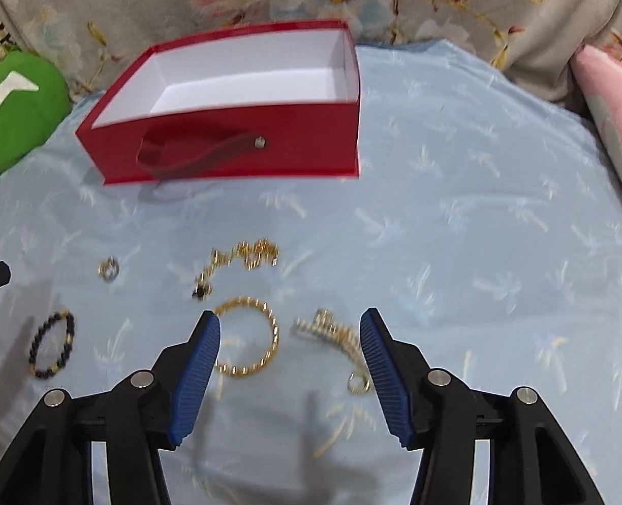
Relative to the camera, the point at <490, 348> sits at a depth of 0.20 metres.
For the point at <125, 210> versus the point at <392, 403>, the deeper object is the point at <125, 210>.
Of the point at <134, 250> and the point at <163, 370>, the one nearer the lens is the point at <163, 370>.
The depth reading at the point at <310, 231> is 0.28 metres.
